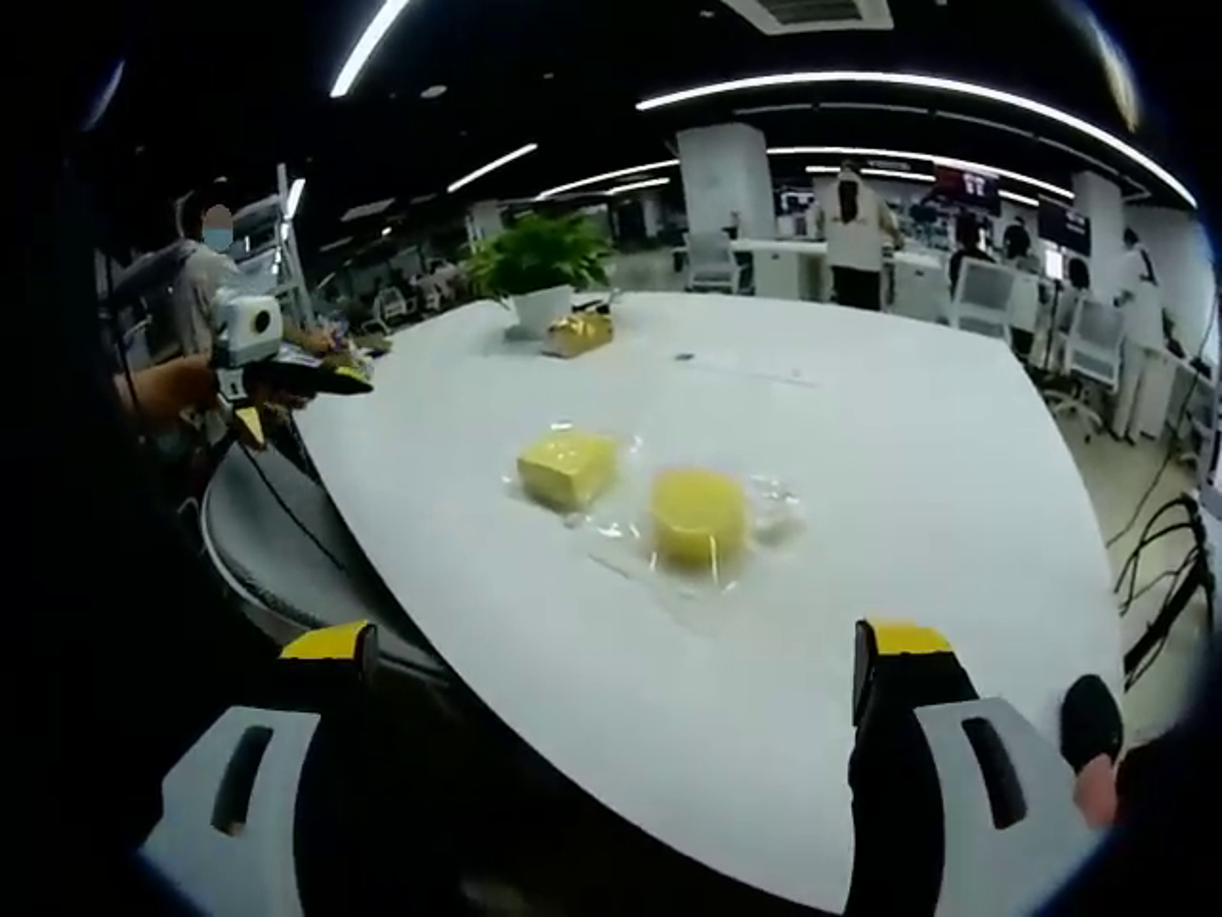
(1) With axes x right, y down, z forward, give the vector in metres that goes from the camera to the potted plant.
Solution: [-0.161, -0.456, 0.856]
